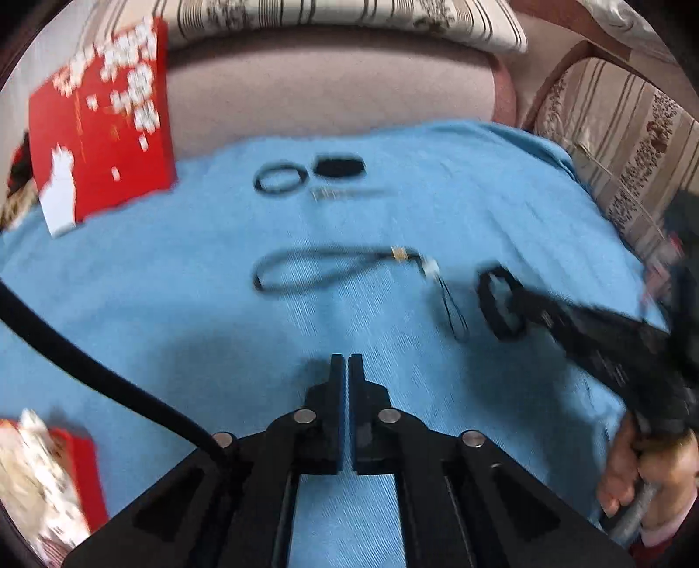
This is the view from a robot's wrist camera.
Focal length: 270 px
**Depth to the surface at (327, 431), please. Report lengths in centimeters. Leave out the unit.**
7.6

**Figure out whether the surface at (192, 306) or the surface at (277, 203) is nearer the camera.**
surface at (192, 306)

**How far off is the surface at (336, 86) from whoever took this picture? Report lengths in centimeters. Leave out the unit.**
30.3

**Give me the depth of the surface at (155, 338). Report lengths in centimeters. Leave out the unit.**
15.3

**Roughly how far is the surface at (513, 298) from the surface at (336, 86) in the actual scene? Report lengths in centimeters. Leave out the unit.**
35.9

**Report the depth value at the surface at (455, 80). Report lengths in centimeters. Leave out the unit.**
32.0

